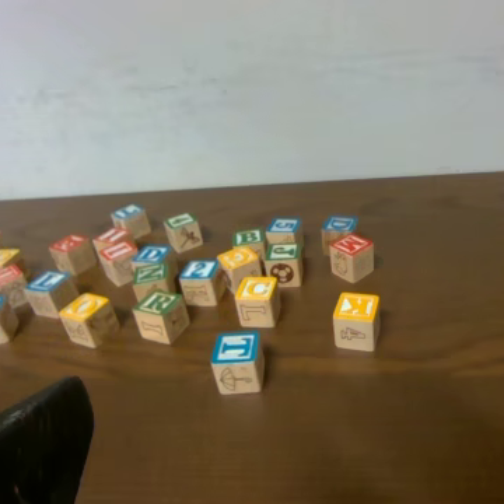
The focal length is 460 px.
### If someone meant to list the cube at pixel (158, 312) and the wooden block at pixel (354, 319) from left to right but mistakenly went right to left, which would they name first, the cube at pixel (158, 312) or the wooden block at pixel (354, 319)?
The wooden block

### In the camera's image, would moving the cube at pixel (158, 312) straight to the left head it toward the wooden block at pixel (354, 319)?
No

